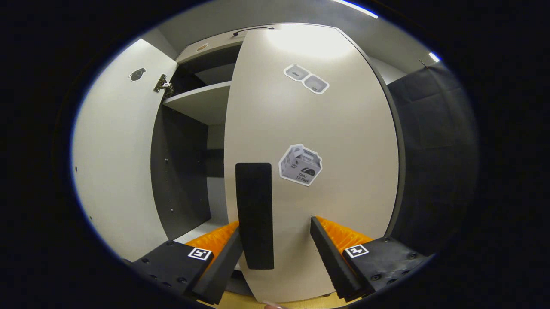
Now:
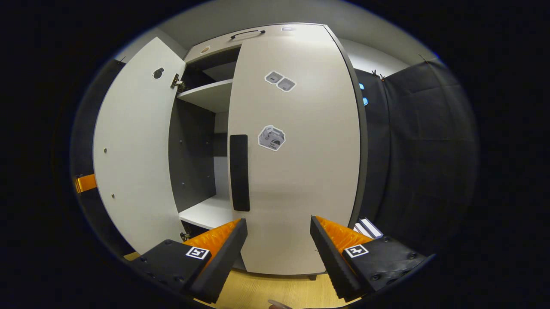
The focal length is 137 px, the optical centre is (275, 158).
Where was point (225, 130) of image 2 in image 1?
[220, 145]
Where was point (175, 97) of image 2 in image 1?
[160, 103]
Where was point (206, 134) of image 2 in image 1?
[196, 149]
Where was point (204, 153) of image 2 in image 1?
[195, 174]
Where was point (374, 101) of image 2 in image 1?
hidden
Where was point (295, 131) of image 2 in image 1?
[330, 153]
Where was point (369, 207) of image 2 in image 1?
hidden
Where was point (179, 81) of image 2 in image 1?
[167, 84]
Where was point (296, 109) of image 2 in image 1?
[328, 122]
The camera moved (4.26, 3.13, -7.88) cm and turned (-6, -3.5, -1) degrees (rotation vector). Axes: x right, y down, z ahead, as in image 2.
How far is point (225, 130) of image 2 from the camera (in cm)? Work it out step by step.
In image 1: (220, 145)
Lens distortion: too large to triangulate
Depth by eye ≈ 55.4 cm
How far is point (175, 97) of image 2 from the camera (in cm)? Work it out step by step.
In image 1: (160, 103)
Lens distortion: too large to triangulate
Depth by eye ≈ 31.6 cm
